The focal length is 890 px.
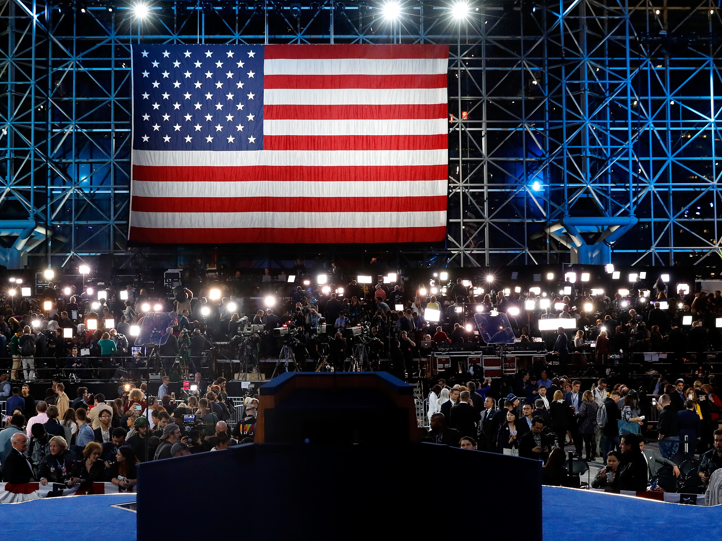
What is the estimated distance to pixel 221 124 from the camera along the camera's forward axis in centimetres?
2289

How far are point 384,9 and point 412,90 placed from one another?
2.20 m

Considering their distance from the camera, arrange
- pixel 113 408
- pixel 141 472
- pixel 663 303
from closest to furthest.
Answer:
pixel 141 472 < pixel 113 408 < pixel 663 303

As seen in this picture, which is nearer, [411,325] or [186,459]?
[186,459]

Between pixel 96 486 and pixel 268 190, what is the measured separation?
15.9 metres

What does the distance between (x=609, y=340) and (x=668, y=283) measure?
462 cm

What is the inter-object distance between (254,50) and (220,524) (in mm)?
20566

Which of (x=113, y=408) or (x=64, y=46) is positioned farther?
(x=64, y=46)

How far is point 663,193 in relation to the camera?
2686 centimetres

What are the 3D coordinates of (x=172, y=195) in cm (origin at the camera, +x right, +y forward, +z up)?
(-486, 2266, 192)

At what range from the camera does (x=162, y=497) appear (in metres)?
3.33

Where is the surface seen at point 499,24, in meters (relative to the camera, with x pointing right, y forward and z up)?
(4.06, 26.48, 7.26)

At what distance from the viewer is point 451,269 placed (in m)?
22.8

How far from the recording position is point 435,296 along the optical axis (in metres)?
21.0

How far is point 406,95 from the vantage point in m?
23.2

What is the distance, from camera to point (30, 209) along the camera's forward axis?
2291 cm

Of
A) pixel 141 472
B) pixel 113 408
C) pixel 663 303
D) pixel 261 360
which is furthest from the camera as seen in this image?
pixel 663 303

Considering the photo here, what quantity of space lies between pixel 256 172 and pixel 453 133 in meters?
6.25

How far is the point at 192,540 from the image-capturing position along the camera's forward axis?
339cm

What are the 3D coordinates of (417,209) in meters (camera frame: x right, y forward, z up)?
(1.44, 23.23, 1.58)

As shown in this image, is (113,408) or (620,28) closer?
(113,408)

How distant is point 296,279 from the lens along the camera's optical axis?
22.0 metres

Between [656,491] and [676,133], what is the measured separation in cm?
2168
